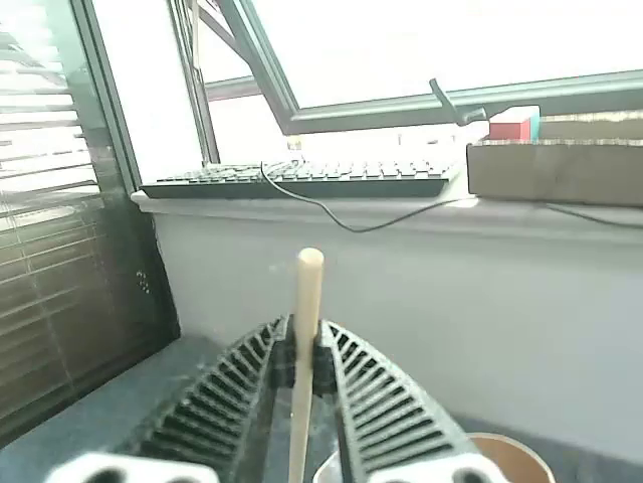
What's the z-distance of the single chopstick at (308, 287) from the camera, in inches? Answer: ~4.6 inches
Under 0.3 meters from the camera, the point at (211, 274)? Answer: no
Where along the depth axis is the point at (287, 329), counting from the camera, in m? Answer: ~0.123 meters
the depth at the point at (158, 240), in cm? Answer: ~76.1 centimeters
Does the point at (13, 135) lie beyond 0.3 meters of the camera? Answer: yes
